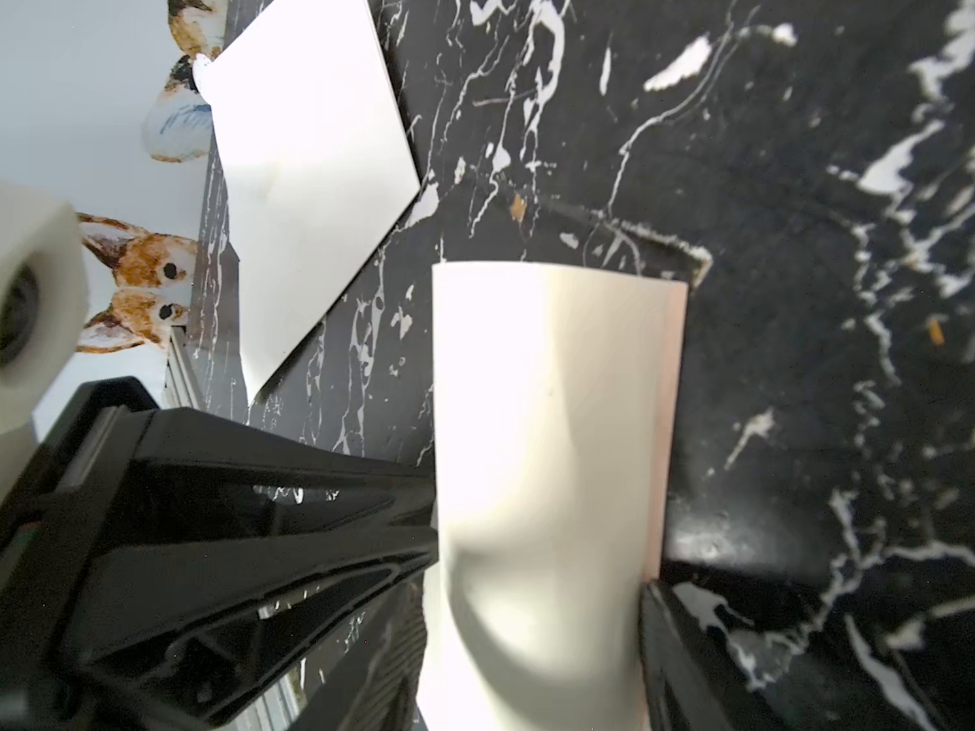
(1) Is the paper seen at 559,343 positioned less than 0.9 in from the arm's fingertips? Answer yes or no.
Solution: No
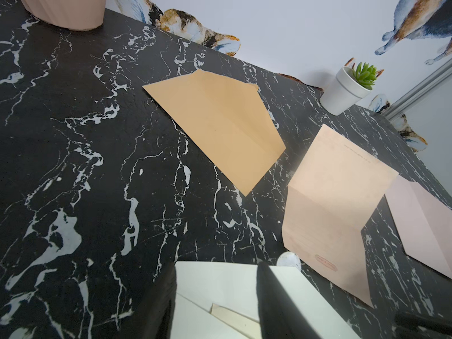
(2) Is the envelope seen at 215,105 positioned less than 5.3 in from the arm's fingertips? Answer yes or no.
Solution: No
